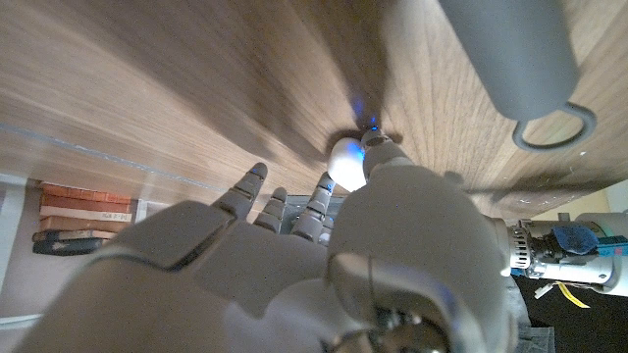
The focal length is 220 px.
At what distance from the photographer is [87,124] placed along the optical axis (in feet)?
0.471

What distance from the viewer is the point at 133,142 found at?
0.541 feet

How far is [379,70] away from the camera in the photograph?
3.90 inches

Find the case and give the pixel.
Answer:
(342,161)

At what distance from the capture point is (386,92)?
11.2 cm

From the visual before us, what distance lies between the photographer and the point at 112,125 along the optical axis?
5.68 inches

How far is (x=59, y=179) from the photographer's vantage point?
0.825ft

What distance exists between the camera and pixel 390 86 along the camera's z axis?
0.109 m

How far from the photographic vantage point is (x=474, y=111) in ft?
0.416
